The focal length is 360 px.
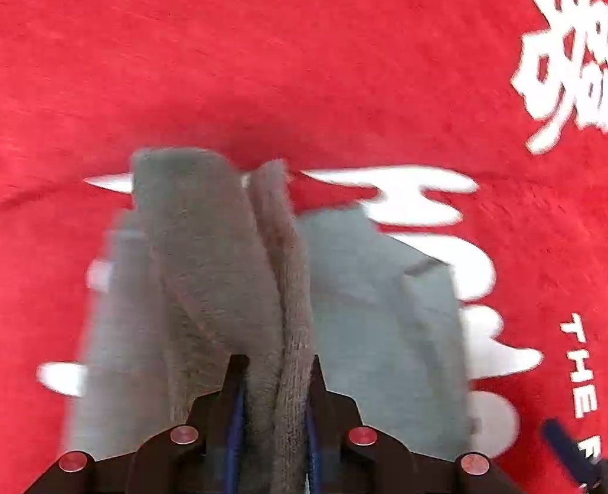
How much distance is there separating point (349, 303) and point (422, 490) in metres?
0.18

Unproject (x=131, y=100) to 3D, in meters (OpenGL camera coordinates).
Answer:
(-0.102, 0.091, -0.190)

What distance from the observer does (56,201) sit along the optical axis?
0.968 ft

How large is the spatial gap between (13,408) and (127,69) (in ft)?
0.88

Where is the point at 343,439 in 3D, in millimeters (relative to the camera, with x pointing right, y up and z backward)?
(11, -49, -83)

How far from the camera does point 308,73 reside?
0.19 m

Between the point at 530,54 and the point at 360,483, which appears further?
the point at 530,54

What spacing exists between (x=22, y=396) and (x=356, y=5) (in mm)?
360

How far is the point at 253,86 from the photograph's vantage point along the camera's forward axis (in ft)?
0.64

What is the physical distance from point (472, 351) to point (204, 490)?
0.834ft

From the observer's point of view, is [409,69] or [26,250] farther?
[26,250]

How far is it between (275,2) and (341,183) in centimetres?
18.4

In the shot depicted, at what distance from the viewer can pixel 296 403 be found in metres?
0.11

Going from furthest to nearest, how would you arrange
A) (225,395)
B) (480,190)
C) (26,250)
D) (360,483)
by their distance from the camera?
1. (480,190)
2. (26,250)
3. (225,395)
4. (360,483)

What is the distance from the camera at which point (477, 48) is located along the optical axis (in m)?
0.19

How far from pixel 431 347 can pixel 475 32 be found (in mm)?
208

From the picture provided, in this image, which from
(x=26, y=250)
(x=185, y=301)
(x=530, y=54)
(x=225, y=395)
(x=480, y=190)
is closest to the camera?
(x=225, y=395)

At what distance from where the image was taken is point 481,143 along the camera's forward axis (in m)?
0.24

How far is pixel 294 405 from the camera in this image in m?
0.11

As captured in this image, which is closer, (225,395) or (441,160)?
(225,395)

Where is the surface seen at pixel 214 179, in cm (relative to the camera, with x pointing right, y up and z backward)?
(-4.7, 3.6, -18.9)

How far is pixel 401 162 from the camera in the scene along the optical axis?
0.26m

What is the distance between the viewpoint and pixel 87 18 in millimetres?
151
